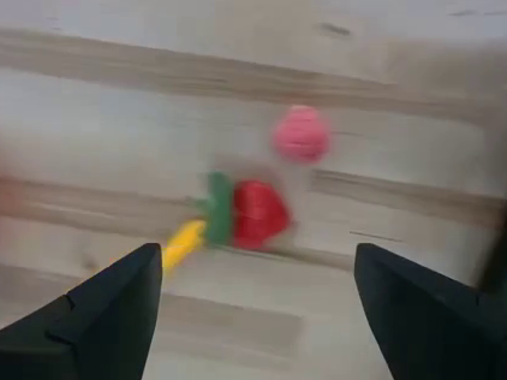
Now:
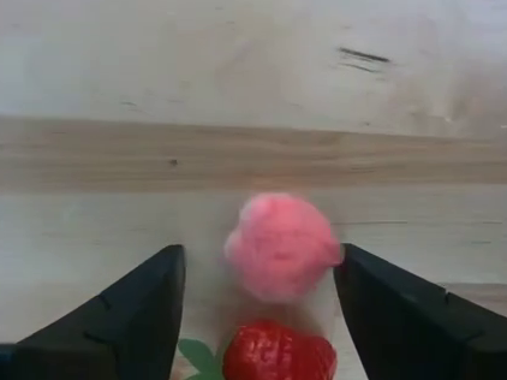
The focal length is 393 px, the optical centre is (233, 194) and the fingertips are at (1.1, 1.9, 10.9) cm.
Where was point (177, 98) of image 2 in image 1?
[231, 43]
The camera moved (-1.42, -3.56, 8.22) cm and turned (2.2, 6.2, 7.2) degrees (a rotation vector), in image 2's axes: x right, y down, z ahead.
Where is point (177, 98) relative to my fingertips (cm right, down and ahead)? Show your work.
In image 1: (231, 43)
Lens distortion: small
With the camera's turn undone = (231, 43) rotated by (-2.2, -6.2, -7.2) degrees = (171, 63)
Shift in y = 63 - 98 = -35 px
Pixels from centre = 63 - 194 = -131 px
Depth = (focal length * move down - pixels from centre * move ahead) / shift = (393 * (-3.56) - (-131) * 8.22) / (-35) = (-1399.08 - (-1076.82)) / (-35) = -322.26 / (-35) = 9.2 cm
Right of the camera = (x - centre x) * depth / focal length = (177 - 233) * 9.2 / 393 = -1.3 cm
Down from the camera = (y - centre y) * depth / focal length = (98 - 194) * 9.2 / 393 = -2.2 cm
From the fingertips = (right, down, depth) - fingertips = (-1.3, -2.2, 9.2) - (1.1, 1.9, 10.9) = (-2.4, -4.1, -1.7) cm
Is that point where the fingertips would close? no
